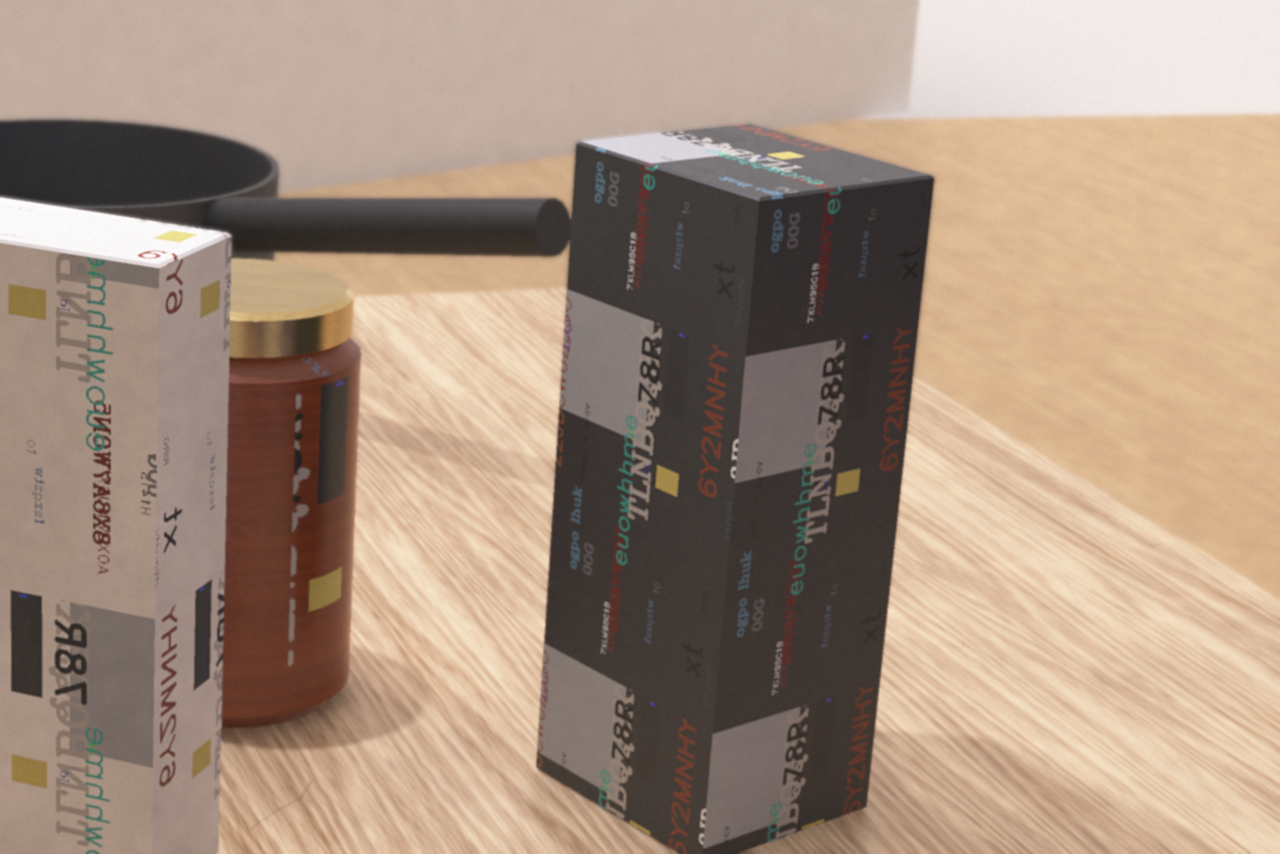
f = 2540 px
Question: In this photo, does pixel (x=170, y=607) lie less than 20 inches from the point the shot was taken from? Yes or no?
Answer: No

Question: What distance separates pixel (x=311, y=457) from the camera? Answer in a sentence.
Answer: The depth of pixel (x=311, y=457) is 29.6 inches.

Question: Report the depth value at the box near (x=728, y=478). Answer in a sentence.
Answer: Measured from the camera, the box near (x=728, y=478) is 26.6 inches away.

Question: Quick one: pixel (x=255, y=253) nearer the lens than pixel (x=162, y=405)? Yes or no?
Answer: No

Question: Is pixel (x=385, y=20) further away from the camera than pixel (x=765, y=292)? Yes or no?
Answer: Yes

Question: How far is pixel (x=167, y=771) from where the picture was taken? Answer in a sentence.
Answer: Along the camera's viewing axis, pixel (x=167, y=771) is 25.9 inches out.

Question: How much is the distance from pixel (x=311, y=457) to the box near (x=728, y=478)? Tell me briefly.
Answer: Straight-line distance, pixel (x=311, y=457) to the box near (x=728, y=478): 5.6 inches.

